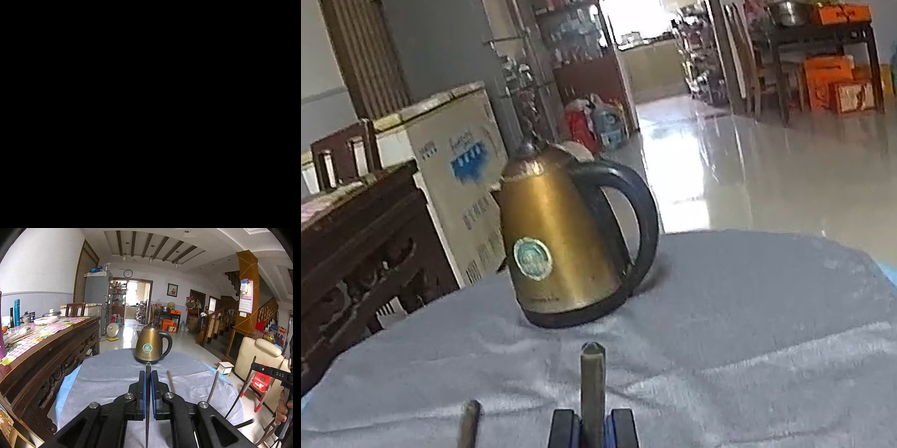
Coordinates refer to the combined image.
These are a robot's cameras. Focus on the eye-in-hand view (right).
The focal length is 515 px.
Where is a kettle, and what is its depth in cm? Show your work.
Pixel: (567, 243)
Edges: (566, 148), (595, 320)
Span in pixels = √((595 - 566)² + (320 - 148)²) = 174 px
Physical span ≈ 21.4 cm
Depth = focal length · physical span / span in pixels = 515 · 21.4 / 174 = 63.3 cm
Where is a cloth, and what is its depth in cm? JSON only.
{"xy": [828, 409], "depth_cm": 39.8}
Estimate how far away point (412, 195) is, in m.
1.06
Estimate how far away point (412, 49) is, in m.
2.77
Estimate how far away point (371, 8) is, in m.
2.60
